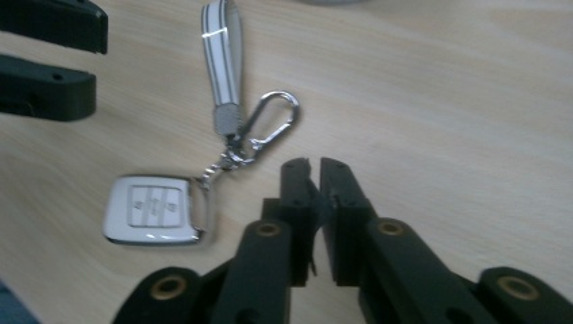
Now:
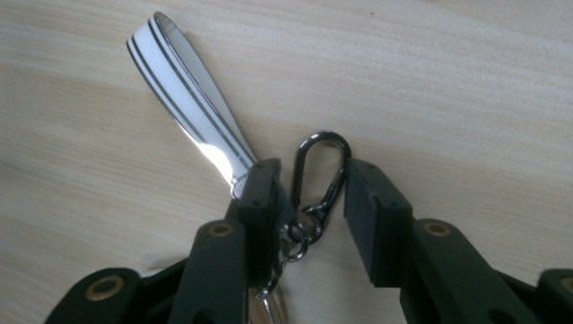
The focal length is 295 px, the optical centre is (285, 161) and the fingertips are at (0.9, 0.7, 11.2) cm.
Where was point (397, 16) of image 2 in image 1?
[358, 24]
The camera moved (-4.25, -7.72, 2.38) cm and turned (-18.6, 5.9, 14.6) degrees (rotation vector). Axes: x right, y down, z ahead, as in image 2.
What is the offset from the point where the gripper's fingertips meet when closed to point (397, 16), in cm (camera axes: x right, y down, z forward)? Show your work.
In image 1: (358, 24)
Lens distortion: small
Without the rotation = (358, 24) rotated by (18.6, -5.9, -14.6) degrees = (282, -129)
Shift in y = -129 - 16 = -145 px
Pixels from centre = -129 - 161 = -290 px
Depth = (focal length · move down - pixels from centre · move ahead) / shift = (295 · (-7.72) - (-290) · 2.38) / (-145) = (-2277.4 - (-690.2)) / (-145) = -1587.2 / (-145) = 10.9 cm
Right of the camera = (x - centre x) · depth / focal length = (397 - 285) · 10.9 / 295 = 4.1 cm
Down from the camera = (y - centre y) · depth / focal length = (16 - 161) · 10.9 / 295 = -5.4 cm
Offset = (right, down, depth) - fingertips = (4.1, -5.4, 10.9) - (0.9, 0.7, 11.2) = (3.2, -6.1, -0.3) cm
Would the fingertips close on that exact spot? no
